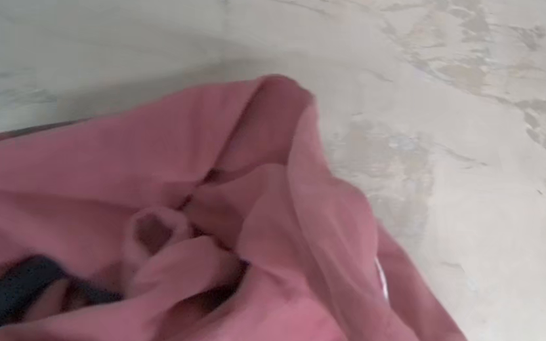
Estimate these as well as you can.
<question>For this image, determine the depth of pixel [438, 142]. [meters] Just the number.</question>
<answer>0.327</answer>
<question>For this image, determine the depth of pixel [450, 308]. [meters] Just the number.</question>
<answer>0.289</answer>
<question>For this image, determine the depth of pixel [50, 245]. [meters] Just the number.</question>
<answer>0.241</answer>
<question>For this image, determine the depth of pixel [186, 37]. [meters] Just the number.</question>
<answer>0.363</answer>
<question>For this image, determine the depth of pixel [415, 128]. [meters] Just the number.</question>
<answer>0.332</answer>
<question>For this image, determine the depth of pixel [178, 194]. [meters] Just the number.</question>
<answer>0.271</answer>
